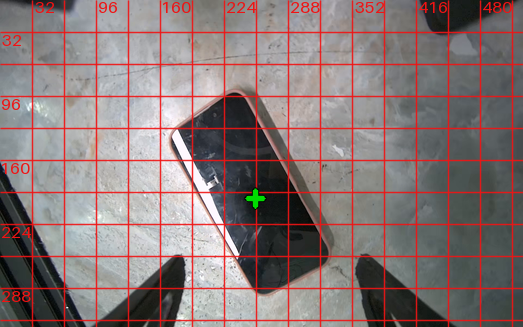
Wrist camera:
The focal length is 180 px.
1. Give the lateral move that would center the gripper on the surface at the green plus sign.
Left: 0.9 cm
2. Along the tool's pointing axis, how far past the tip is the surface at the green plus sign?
About 5.8 cm
